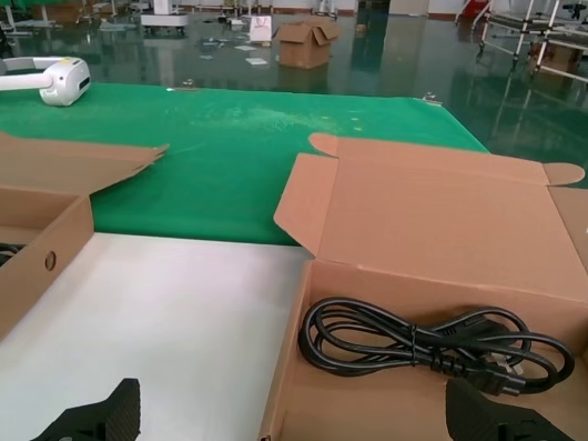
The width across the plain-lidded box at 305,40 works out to 2.2 feet.
